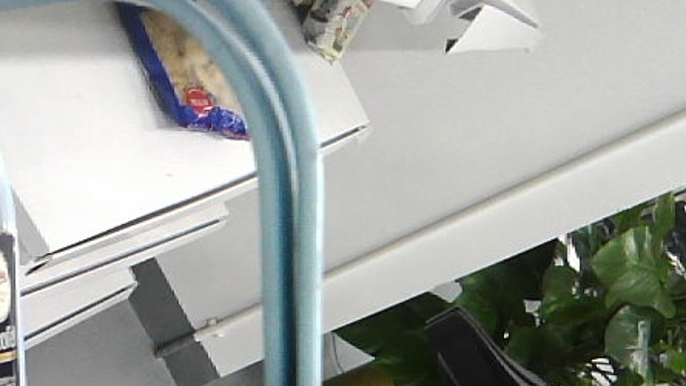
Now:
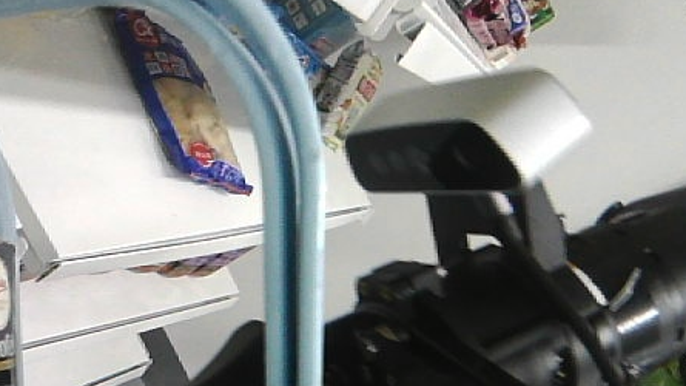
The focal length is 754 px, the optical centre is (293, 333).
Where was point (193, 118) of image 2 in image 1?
[186, 56]
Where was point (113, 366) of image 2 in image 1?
[102, 293]
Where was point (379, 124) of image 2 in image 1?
moved
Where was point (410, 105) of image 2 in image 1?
moved
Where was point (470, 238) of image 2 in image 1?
moved
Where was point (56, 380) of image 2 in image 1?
[39, 314]
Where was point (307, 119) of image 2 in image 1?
moved
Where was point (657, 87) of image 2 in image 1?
out of view
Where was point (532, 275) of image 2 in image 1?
moved
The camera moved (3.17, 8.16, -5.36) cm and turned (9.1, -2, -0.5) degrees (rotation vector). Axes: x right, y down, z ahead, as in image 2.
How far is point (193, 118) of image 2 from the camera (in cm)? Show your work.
Match in image 1: (186, 56)
Lens distortion: small
Corrected for the turn = (186, 56) rotated by (-9.1, 2, 0.5) degrees = (219, 186)
Shift in y = 186 - 118 = 68 px
Pixels from centre = 186 - 333 = -147 px
Depth = (focal length * move down - pixels from centre * move ahead) / shift = (754 * 8.16 - (-147) * (-5.36)) / 68 = (6152.64 - 787.92) / 68 = 5364.72 / 68 = 78.9 cm
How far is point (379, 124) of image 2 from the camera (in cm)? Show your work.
Match in image 1: it moved, so can't triangulate
Depth: about 21.7 cm
